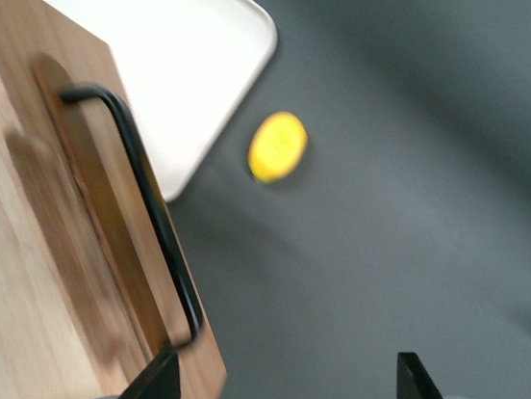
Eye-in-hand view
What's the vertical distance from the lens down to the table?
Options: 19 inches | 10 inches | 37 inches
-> 19 inches
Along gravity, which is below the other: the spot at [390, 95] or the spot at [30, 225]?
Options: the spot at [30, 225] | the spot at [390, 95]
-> the spot at [390, 95]
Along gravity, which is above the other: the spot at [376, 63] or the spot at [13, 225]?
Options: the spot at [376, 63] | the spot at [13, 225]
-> the spot at [13, 225]
